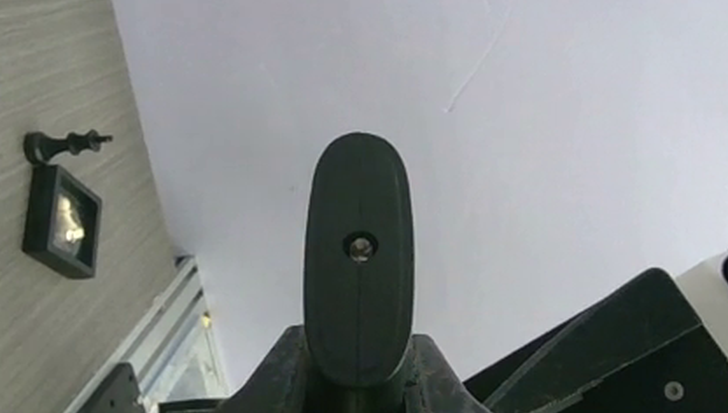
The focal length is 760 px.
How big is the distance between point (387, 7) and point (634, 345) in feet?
1.88

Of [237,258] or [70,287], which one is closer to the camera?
[70,287]

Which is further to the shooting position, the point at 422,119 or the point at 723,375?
the point at 422,119

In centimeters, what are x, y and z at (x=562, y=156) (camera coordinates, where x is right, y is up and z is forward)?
(20.5, 5.1, 78.2)

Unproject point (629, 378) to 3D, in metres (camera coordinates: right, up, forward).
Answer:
(0.080, -0.052, 0.225)

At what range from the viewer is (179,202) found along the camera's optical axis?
0.82 meters

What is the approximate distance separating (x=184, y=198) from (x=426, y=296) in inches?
11.29

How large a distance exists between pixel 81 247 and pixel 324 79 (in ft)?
0.99

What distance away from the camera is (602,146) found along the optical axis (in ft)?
2.54

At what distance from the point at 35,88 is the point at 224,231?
0.29 m

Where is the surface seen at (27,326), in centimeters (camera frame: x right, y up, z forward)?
(-24.1, -8.6, 53.7)

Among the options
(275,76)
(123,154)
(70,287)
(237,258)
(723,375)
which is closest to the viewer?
(723,375)

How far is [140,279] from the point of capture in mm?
727

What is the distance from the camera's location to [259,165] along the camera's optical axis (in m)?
0.81

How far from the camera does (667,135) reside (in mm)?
765

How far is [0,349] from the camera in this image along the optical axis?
0.50 meters

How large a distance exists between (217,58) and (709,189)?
520 mm

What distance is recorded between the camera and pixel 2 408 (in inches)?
19.64

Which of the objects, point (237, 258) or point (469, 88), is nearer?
point (469, 88)

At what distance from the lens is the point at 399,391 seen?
9.9 centimetres

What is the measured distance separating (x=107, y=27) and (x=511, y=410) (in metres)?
0.62

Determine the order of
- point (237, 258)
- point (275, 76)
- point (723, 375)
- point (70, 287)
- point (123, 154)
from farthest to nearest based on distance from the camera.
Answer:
point (237, 258)
point (275, 76)
point (123, 154)
point (70, 287)
point (723, 375)

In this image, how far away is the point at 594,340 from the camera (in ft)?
0.74
